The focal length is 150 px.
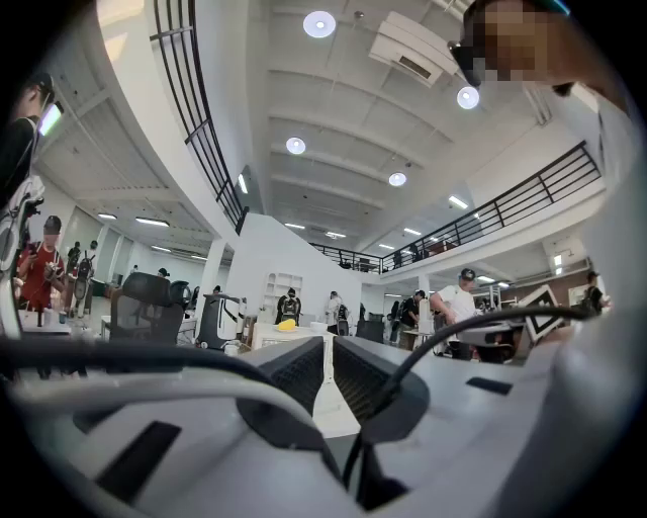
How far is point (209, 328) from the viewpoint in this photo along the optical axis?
2337mm

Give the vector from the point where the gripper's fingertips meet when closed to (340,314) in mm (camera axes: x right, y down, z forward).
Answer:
(339, 1297, 3510)

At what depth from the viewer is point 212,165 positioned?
239.8cm

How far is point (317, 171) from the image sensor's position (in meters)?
5.87

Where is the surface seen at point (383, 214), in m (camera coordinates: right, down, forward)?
(2.927, -2.272, 7.297)

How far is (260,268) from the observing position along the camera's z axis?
4.15 metres

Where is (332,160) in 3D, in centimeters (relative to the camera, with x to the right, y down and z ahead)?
(22.8, -379.6, 520.3)

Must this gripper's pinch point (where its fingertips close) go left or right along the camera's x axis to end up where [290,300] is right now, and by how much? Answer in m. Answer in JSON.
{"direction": "left", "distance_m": 0.777}

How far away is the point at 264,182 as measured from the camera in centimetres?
553.0

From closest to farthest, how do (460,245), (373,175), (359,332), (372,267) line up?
(359,332)
(460,245)
(373,175)
(372,267)

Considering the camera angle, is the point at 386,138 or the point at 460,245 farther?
the point at 386,138

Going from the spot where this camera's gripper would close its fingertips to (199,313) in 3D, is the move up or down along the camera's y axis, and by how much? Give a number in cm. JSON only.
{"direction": "down", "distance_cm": 108.9}

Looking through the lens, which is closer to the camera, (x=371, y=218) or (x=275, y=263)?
(x=275, y=263)

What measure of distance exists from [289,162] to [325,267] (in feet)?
14.93

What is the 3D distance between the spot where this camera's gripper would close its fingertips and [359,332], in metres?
2.77

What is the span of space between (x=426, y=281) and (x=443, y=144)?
4.85m

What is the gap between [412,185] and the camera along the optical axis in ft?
17.77

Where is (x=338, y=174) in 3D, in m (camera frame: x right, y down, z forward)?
(0.510, -3.609, 5.938)

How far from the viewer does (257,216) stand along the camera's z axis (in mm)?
4660

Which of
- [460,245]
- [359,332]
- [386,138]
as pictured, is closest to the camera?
[359,332]

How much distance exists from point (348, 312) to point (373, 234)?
219.81 inches

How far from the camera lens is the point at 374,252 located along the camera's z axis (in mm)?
10244

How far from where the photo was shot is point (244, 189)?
6.04m

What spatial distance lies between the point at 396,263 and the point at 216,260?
21.620 ft

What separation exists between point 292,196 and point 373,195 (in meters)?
3.97

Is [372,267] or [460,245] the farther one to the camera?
[372,267]

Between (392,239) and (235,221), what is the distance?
8.13 metres
